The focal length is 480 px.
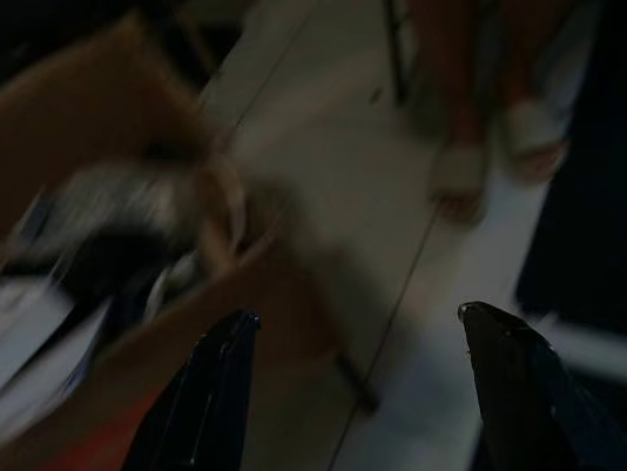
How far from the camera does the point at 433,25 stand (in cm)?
83.4

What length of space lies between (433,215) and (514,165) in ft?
0.596

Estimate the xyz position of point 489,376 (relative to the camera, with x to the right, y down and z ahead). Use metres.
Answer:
(0.036, 0.029, 0.096)

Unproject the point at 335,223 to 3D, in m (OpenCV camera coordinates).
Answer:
(0.046, -0.022, 0.950)

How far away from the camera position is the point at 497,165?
2.999 feet

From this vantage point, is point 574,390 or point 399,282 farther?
point 399,282

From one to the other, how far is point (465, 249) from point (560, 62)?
491 millimetres

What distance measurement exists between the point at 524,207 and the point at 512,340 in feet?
2.733

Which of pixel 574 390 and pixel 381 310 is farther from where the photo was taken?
pixel 381 310

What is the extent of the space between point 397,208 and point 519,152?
252mm

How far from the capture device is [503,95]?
959 mm

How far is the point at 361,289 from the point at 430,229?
17.2 cm

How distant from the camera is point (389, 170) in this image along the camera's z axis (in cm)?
98.3

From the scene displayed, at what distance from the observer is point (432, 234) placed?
0.874m

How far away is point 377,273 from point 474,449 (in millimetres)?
327

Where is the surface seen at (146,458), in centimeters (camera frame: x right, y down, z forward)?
(-2.4, 3.3, 6.9)

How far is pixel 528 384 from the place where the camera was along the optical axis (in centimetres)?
7.9

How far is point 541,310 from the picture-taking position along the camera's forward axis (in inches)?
29.59

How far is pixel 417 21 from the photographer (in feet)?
2.791

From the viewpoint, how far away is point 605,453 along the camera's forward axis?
0.065 meters
